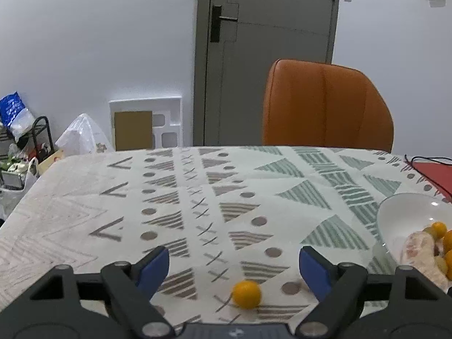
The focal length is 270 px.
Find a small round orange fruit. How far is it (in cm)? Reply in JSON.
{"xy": [245, 293], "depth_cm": 20.8}
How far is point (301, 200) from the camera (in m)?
0.352
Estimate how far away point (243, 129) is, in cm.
174.0
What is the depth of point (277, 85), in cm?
66.1
